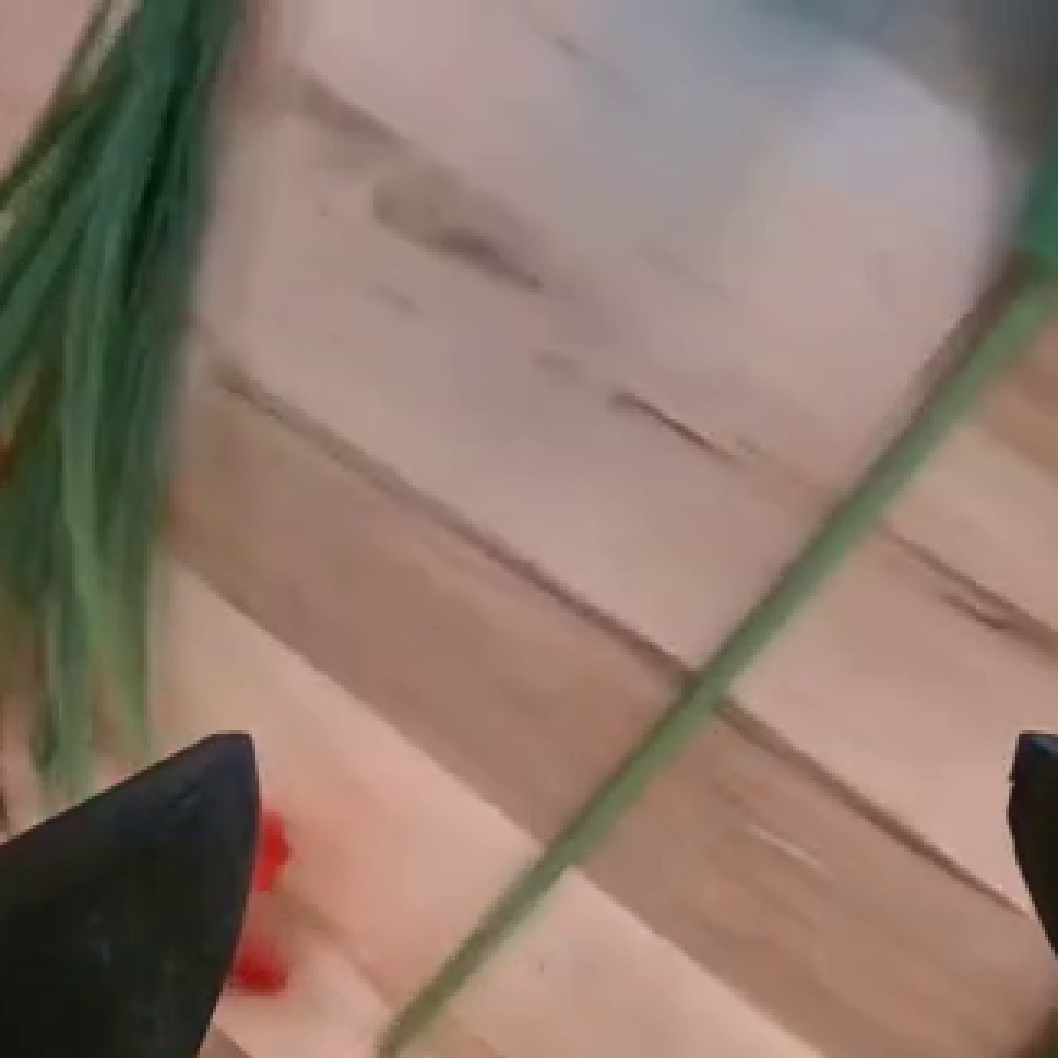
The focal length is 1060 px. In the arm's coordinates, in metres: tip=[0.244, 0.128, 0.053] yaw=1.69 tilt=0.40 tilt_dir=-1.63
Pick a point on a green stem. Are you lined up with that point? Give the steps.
Green stem: at (725, 669)
Where the gripper would land: (775, 602)
Offset right in the image ≈ -0.007 m
Offset up in the image ≈ -0.011 m
Image right, in the arm's axes = (cos(yaw), sin(yaw)) = (cos(1.69), sin(1.69)) = (-0.119, 0.993)
Image up, in the arm's axes = (-sin(yaw), cos(yaw)) = (-0.993, -0.119)
Move = offset right · image right + offset up · image up = -0.007 · (-0.119, 0.993) + (-0.011) · (-0.993, -0.119) = (0.012, -0.006) m
New position = tip + move = (0.244, 0.128) + (0.012, -0.006) = (0.256, 0.122) m
Distance to move = √(0.012² + (-0.006)²) = 0.013 m
Lined up (within 0.02 m)? 0.013 < 0.02, so yes
